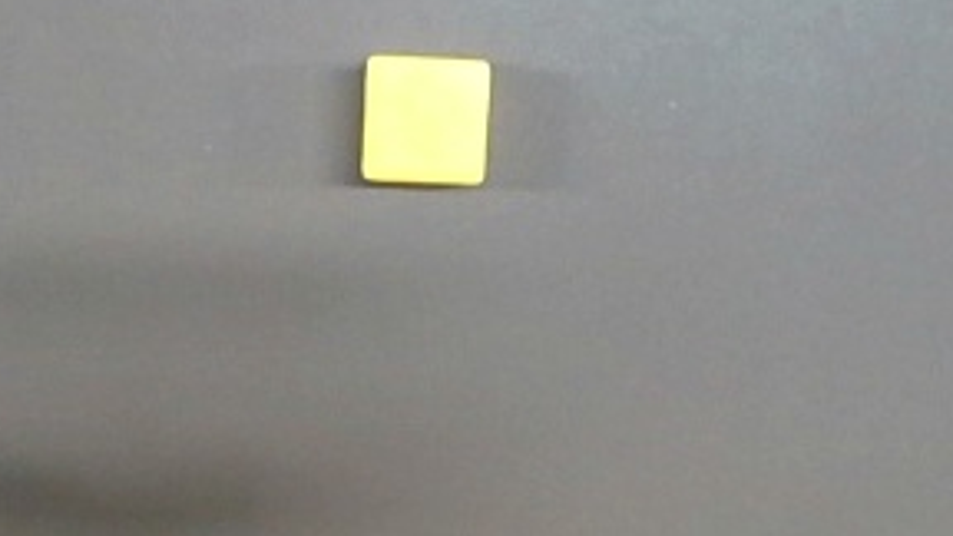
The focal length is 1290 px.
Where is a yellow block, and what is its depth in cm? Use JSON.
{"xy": [425, 104], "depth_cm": 52.2}
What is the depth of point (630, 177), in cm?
56.2
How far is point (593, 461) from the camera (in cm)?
58.8
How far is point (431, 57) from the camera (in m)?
0.556
